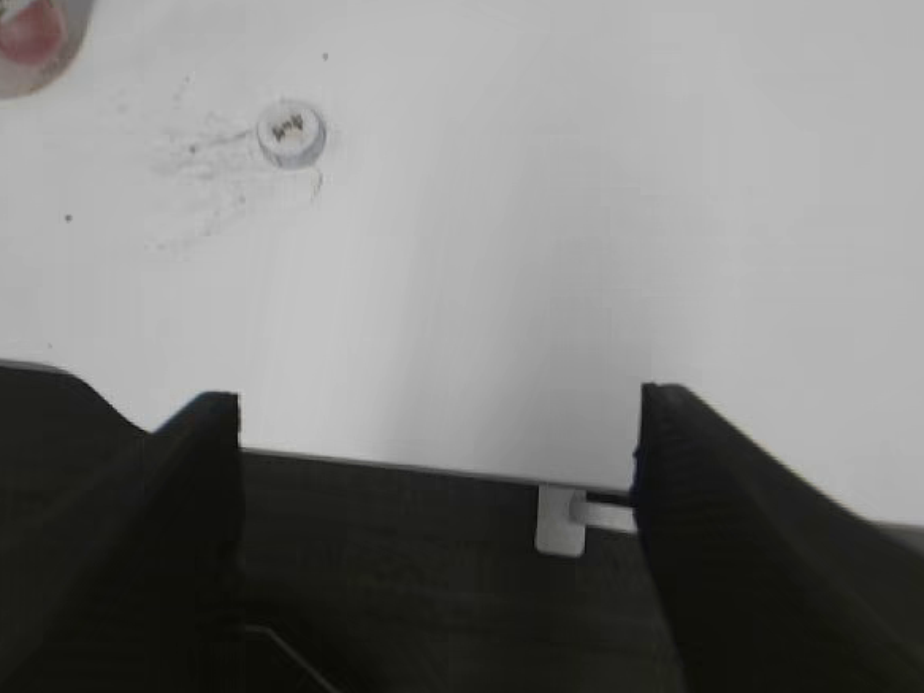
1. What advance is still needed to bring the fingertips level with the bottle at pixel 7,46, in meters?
0.255 m
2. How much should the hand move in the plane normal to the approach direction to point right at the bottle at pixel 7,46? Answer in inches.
Left by 7.2 in and up by 1.0 in
